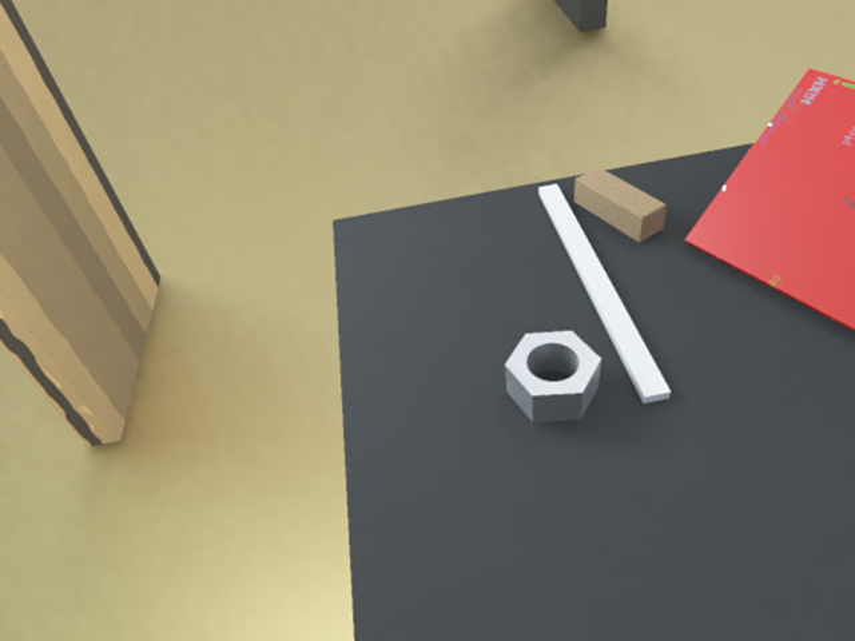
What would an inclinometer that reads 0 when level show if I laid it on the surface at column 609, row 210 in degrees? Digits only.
90
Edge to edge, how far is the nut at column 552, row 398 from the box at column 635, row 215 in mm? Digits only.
102
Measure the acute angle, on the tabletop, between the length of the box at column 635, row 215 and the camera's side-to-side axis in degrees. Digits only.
57
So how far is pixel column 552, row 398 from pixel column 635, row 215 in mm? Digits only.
145
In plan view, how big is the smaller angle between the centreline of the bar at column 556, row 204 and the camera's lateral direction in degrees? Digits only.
81
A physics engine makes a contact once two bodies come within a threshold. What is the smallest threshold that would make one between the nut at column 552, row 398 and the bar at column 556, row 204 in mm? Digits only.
17
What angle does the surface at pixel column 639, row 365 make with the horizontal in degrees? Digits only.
1
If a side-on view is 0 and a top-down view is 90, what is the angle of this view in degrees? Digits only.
44
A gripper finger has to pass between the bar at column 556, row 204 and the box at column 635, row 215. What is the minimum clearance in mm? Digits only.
7
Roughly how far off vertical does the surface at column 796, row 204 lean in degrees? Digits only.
51
